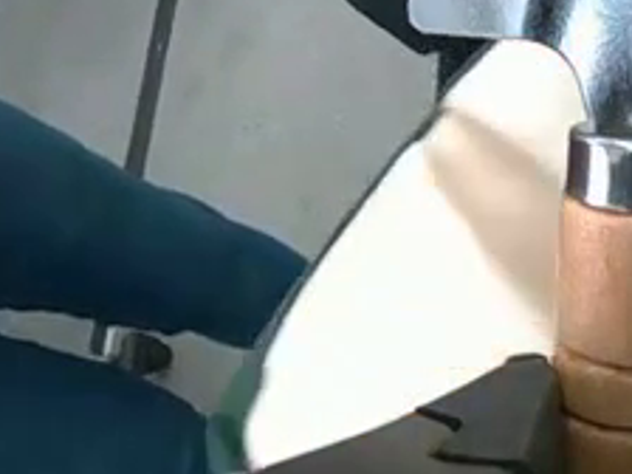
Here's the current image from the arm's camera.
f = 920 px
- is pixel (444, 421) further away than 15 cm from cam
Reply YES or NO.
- NO.
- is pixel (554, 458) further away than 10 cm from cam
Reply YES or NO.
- NO.
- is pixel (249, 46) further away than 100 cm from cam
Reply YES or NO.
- YES.
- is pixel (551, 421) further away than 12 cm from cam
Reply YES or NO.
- NO.
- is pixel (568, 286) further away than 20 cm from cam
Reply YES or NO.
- NO.
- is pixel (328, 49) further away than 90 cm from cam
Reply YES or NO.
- YES.
